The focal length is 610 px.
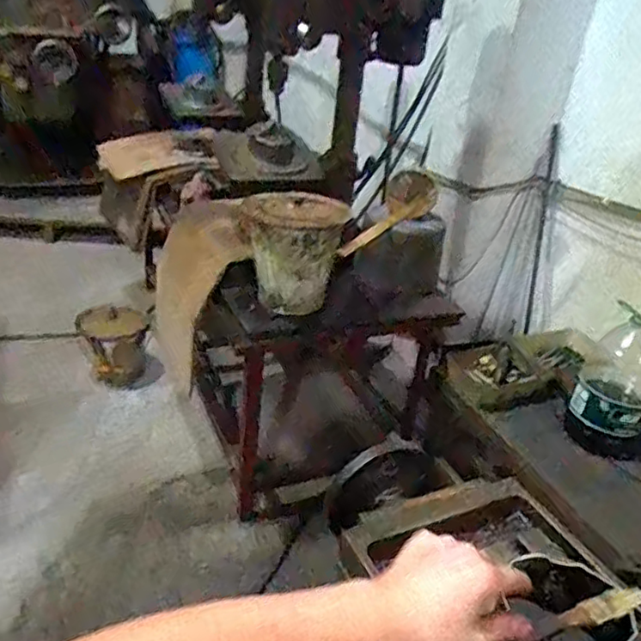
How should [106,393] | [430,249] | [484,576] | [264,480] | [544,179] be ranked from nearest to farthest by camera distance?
1. [484,576]
2. [430,249]
3. [264,480]
4. [544,179]
5. [106,393]

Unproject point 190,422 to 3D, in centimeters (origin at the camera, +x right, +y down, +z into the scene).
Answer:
(-43.0, 33.6, 200.5)

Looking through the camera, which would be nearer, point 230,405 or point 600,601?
point 600,601

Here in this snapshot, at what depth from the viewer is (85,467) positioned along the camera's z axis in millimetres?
1943

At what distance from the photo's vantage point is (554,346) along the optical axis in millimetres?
1882

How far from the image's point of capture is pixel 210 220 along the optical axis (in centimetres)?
180.7

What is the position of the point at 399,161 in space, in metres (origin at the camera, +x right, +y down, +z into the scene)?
(0.338, -0.686, 2.614)

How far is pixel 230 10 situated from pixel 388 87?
1.021 metres

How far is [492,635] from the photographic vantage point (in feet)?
1.431

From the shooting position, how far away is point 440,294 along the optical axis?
1691 mm

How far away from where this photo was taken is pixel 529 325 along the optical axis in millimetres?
2193

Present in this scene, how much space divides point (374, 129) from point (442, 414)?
0.863 metres

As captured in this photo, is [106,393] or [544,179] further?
[106,393]

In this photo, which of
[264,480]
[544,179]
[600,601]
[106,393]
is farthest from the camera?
[106,393]

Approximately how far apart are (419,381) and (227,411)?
0.624 m

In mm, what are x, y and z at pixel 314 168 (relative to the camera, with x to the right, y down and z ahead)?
(-16, -443, 1775)

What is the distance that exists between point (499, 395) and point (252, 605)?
4.500 feet

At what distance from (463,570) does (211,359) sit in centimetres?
155.9

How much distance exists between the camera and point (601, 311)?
1970 mm

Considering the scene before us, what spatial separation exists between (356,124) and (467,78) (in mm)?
566

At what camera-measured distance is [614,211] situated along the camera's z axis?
1870 millimetres

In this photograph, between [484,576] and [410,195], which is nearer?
[484,576]

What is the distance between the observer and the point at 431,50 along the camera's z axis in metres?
2.270
